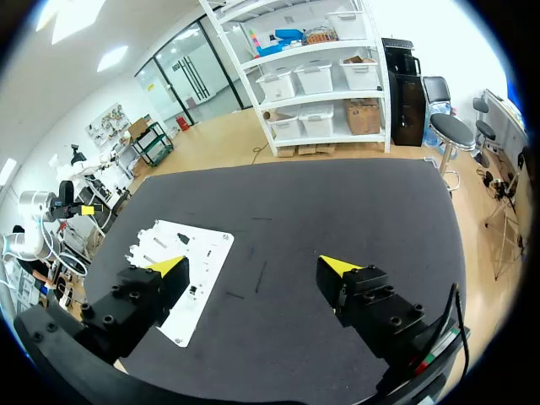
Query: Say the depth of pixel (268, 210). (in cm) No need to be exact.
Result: Approx. 38 centimetres.
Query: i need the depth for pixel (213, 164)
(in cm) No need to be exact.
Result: Approx. 205 centimetres.
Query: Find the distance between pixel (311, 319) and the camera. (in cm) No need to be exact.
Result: Approx. 21 centimetres.
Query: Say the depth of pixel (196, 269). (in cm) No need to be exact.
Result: Approx. 33 centimetres.
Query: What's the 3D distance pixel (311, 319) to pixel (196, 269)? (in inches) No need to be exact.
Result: Approx. 9 inches.
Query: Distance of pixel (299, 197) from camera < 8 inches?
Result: No.
